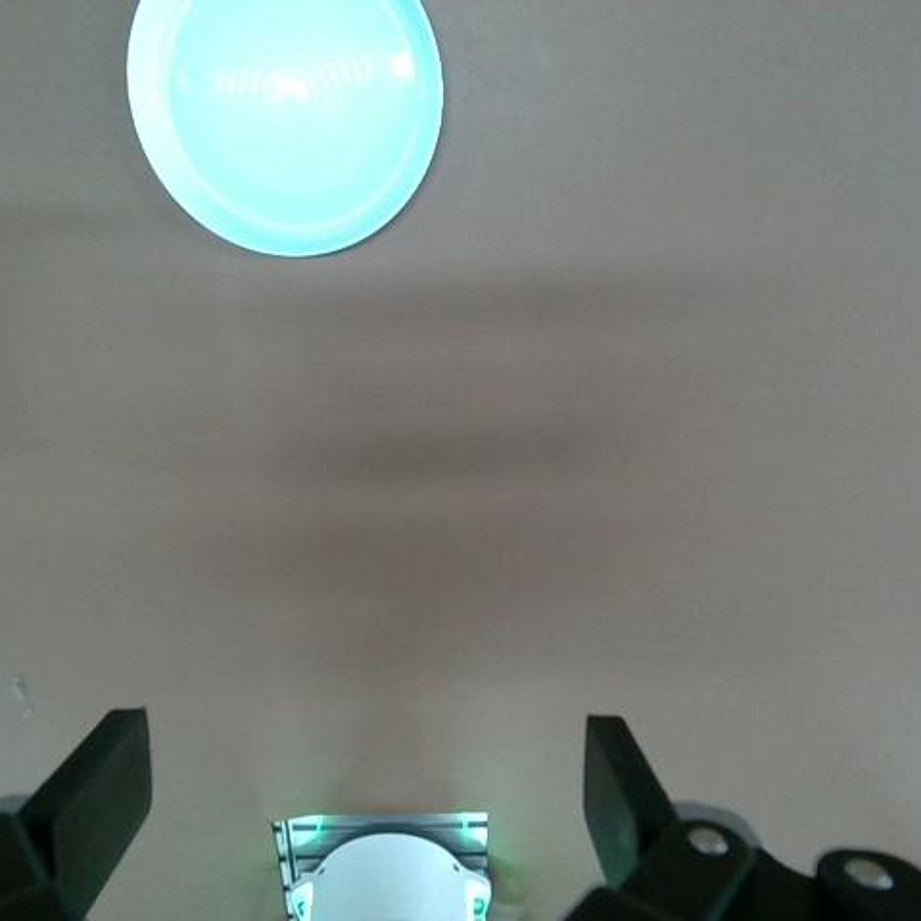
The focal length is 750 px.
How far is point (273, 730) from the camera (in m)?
0.642
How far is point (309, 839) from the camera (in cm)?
69.2
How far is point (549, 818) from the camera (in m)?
0.681
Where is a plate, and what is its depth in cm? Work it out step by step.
Pixel: (288, 114)
Endpoints: (137, 128), (438, 128)
Size in pixels = 438 - 137 = 301 px
True size ≈ 18.1 cm
Distance = focal length * true size / size in pixels = 750 * 18.1 / 301 = 45.1 cm
